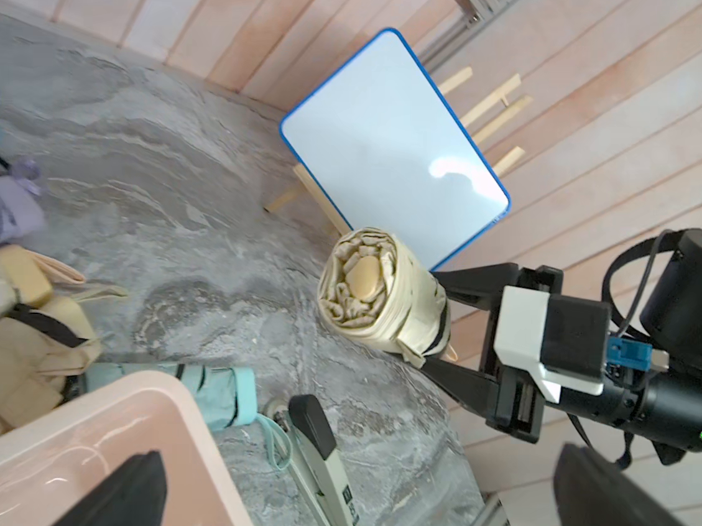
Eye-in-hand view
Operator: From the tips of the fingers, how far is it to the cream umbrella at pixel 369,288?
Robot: approximately 0.125 m
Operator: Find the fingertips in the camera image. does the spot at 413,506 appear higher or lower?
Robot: lower
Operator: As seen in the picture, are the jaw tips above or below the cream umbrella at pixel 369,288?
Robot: below
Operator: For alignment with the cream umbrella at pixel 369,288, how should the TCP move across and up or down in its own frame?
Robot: right by 0.004 m / down by 0.036 m
